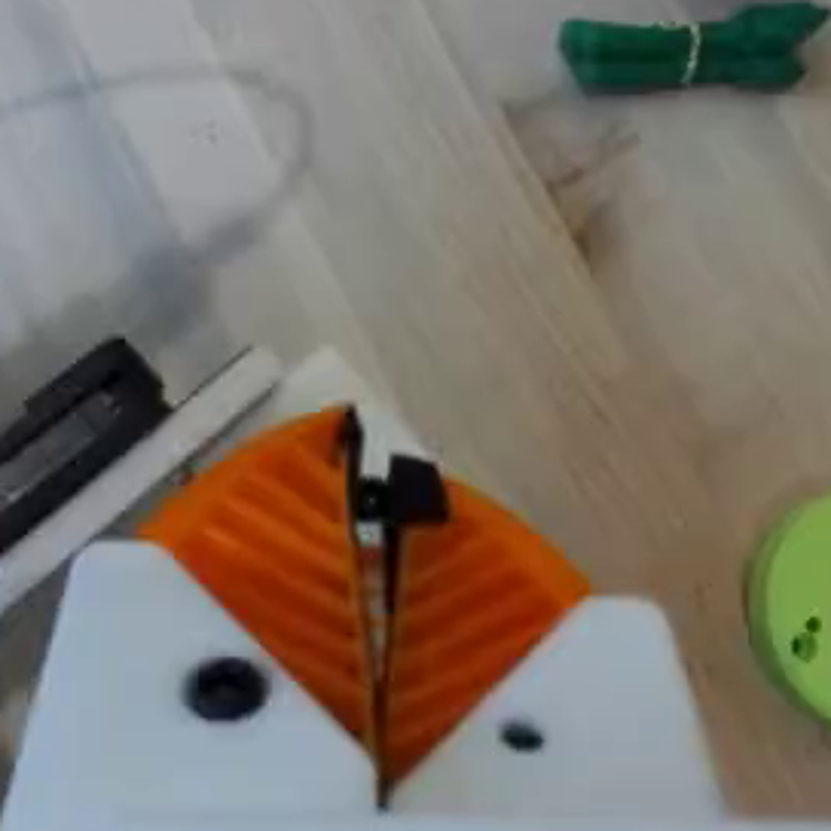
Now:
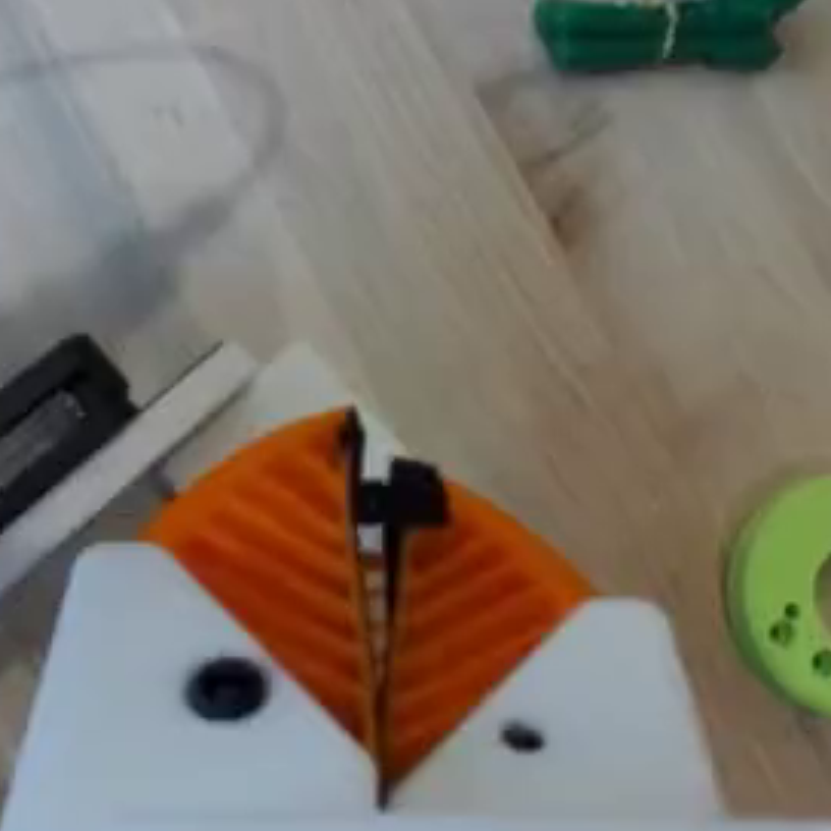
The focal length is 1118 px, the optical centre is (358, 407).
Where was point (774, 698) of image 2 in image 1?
[796, 711]
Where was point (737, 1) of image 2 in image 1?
[761, 23]
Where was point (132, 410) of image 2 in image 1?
[166, 410]
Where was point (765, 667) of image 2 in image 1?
[787, 680]
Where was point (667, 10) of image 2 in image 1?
[691, 32]
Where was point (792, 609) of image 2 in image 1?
[814, 622]
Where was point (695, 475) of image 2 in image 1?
[717, 488]
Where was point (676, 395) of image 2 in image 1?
[699, 410]
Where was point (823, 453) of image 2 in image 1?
out of view
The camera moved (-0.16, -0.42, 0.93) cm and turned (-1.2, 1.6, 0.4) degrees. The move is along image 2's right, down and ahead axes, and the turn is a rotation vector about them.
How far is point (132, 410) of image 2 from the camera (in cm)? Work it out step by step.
Same point in image 1: (166, 410)
Lens distortion: small
Without the rotation = (166, 410) rotated by (1.2, -1.6, -0.4) degrees = (134, 388)
Shift in y = 388 − 410 = -22 px
Pixels from centre = 388 − 407 = -19 px
Depth = (focal length × move down − pixels from centre × move ahead) ÷ shift = (1118 × (-0.42) − (-19) × 0.93) ÷ (-22) = (-469.56 − (-17.67)) ÷ (-22) = -451.89 ÷ (-22) = 20.5 cm
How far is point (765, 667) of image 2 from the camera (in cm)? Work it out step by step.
Same point in image 1: (787, 680)
Lens distortion: small
Without the rotation = (787, 680) rotated by (1.2, -1.6, -0.4) degrees = (751, 650)
Shift in y = 650 − 667 = -17 px
Pixels from centre = 650 − 407 = 243 px
Depth = (focal length × move down − pixels from centre × move ahead) ÷ shift = (1118 × (-0.42) − 243 × 0.93) ÷ (-17) = (-469.56 − 225.99) ÷ (-17) = -695.55 ÷ (-17) = 40.9 cm
